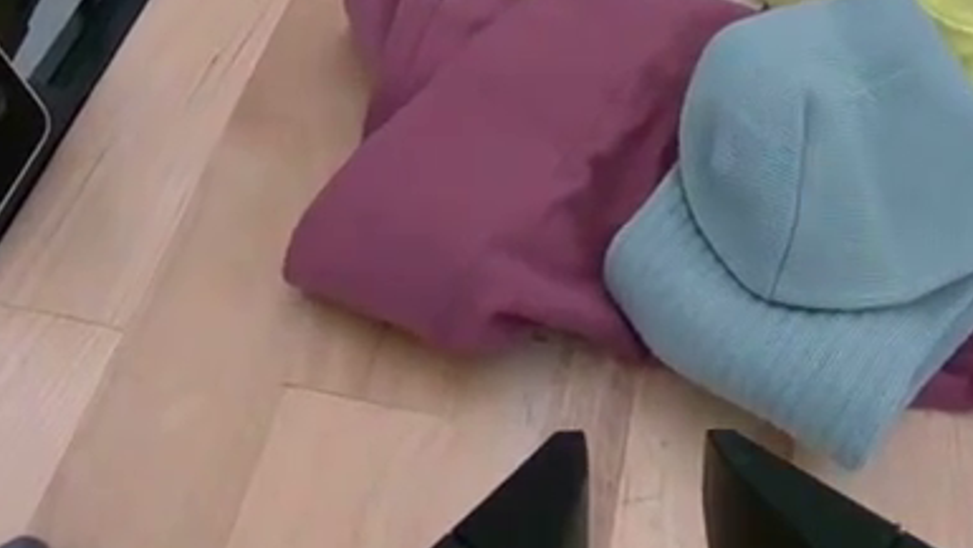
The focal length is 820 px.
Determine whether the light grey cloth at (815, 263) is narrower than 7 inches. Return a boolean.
True
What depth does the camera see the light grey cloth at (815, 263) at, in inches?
Somewhere near 8.3 inches.
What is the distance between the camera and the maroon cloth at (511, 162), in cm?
Looks like 22.3 centimeters.
